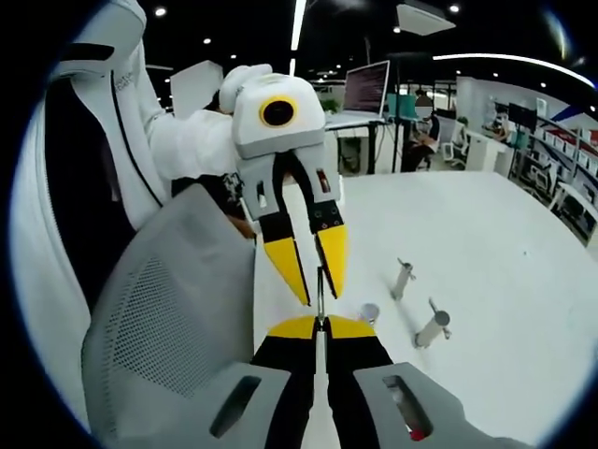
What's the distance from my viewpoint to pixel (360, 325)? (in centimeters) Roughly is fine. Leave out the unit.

9

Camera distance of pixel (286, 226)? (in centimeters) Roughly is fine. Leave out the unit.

14

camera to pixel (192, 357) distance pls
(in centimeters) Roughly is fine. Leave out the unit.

16

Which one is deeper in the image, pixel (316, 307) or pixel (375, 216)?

pixel (375, 216)

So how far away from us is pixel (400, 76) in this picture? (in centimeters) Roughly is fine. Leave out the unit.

133

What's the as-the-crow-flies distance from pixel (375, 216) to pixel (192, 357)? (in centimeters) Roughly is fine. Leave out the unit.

42

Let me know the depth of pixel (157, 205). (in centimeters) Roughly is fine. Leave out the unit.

21

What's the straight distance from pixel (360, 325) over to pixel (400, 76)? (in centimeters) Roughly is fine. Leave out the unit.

211

